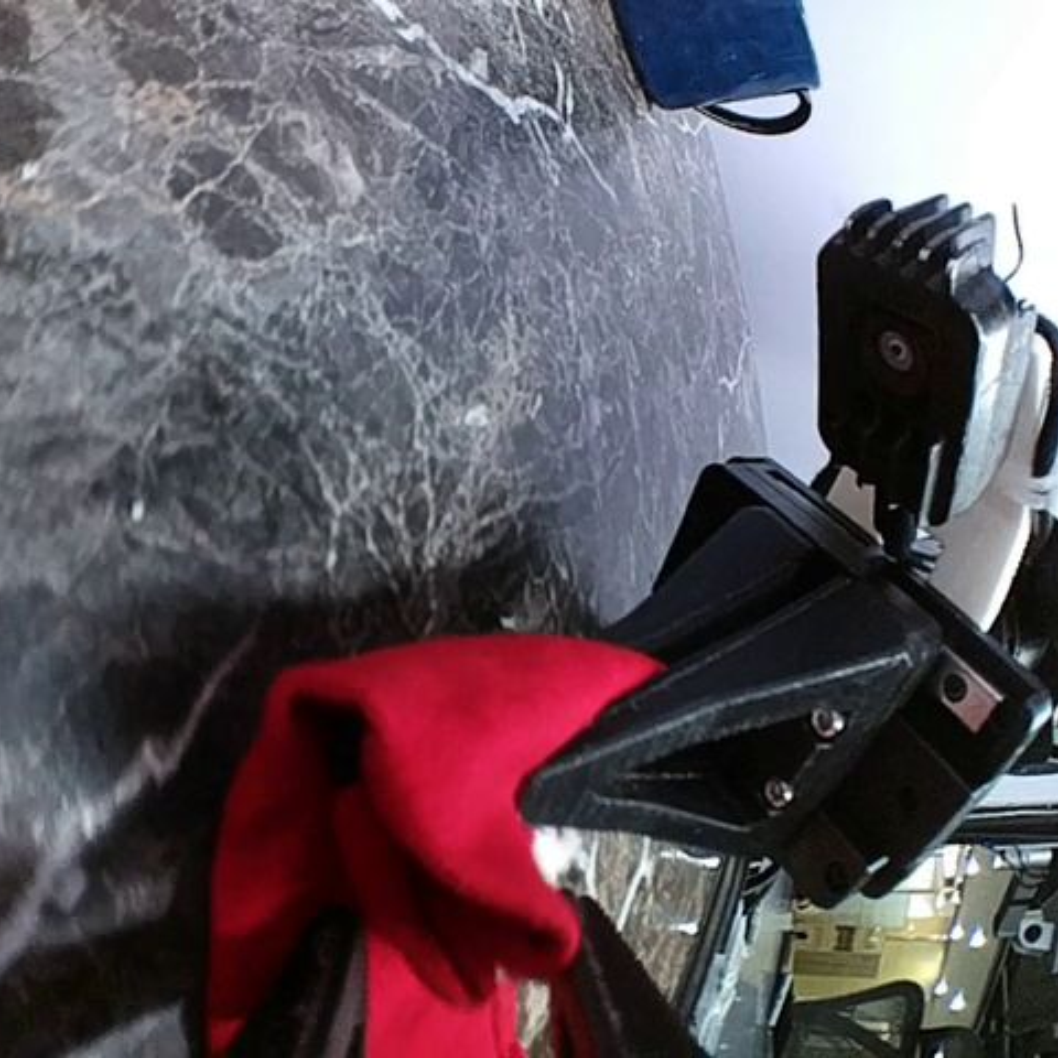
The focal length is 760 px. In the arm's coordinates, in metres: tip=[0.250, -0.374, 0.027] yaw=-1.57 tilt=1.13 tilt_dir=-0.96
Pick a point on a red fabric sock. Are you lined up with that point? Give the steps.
Red fabric sock: pixel (417, 847)
Going straight down, the gripper lands at: (347, 902)
Gap right in the image: about -0.021 m, after correcting for the viewing angle (in raw pixels, the point is right of the landing spot)
Gap up in the image: about 0.018 m
Image right, in the arm's axes = (cos(yaw), sin(yaw)) = (cos(-1.57), sin(-1.57)) = (0.001, -1.000)
Image up, in the arm's axes = (-sin(yaw), cos(yaw)) = (1.000, 0.001)
Move = gap right * image right + gap up * image up = -0.021 * (0.001, -1.000) + 0.018 * (1.000, 0.001) = (0.018, 0.021) m
New position = tip + move = (0.250, -0.374) + (0.018, 0.021) = (0.268, -0.353) m
Length of the move = sqrt(0.018^2 + 0.021^2) = 0.028 m
Lined up (within 0.02 m)? 0.028 >= 0.02, so no
